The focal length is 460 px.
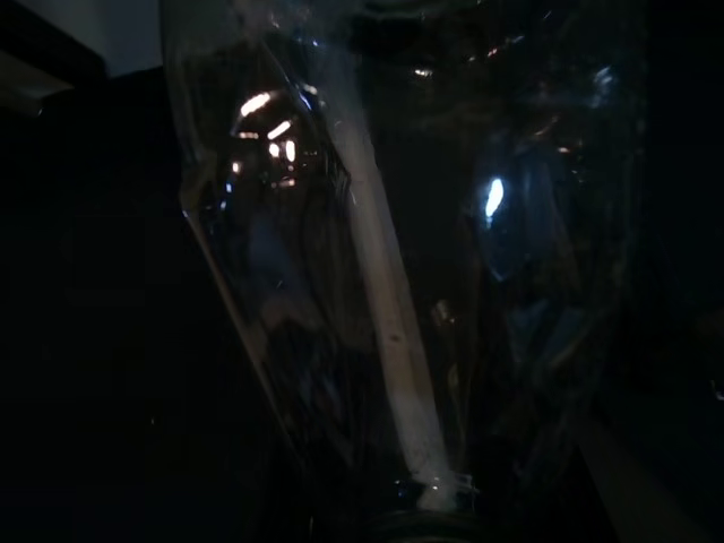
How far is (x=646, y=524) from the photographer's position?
0.198 ft

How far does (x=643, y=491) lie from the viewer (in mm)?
66
